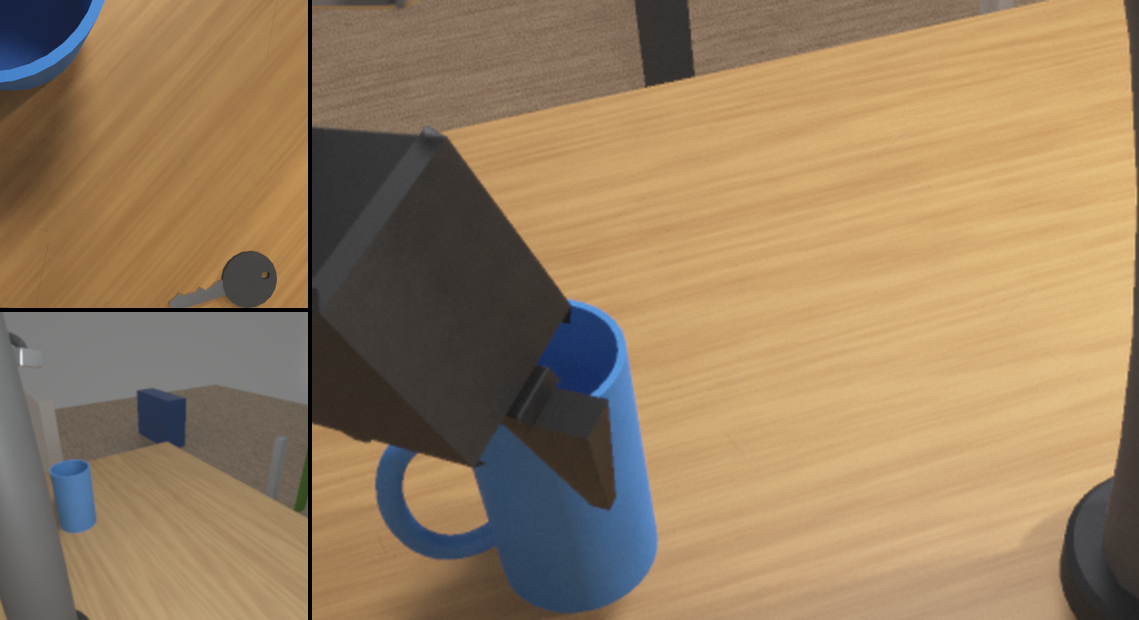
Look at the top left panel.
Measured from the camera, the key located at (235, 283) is 284 millimetres away.
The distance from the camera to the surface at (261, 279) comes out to 286 millimetres.
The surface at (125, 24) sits 268 millimetres from the camera.
